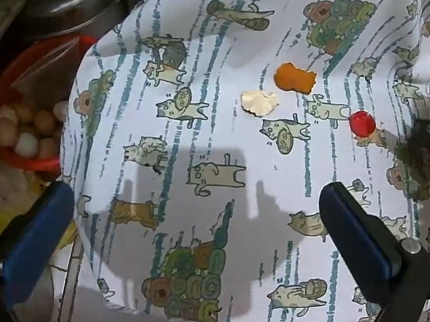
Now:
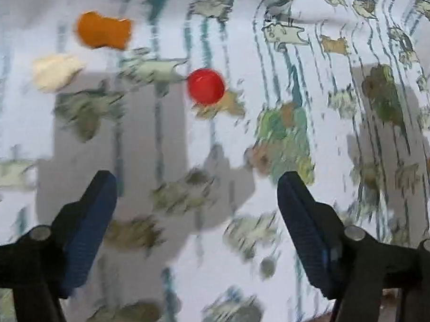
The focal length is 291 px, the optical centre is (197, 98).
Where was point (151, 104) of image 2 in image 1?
[328, 133]
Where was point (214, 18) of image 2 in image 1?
[363, 77]
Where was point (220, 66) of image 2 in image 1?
[369, 111]
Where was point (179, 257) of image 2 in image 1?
hidden
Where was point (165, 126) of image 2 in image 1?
[337, 149]
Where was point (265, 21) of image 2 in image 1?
[394, 81]
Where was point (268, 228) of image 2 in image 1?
[401, 228]
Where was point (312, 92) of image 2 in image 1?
hidden
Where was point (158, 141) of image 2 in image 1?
[333, 159]
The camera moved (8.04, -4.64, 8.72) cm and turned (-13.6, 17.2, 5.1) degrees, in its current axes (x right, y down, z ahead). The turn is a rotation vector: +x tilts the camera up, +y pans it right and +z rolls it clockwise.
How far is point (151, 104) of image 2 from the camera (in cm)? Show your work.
Same point in image 1: (328, 133)
Lens distortion: too large to triangulate
Estimated depth ≈ 21.6 cm
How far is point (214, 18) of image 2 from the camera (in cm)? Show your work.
Same point in image 1: (363, 77)
Lens distortion: too large to triangulate
Estimated depth ≈ 25.1 cm
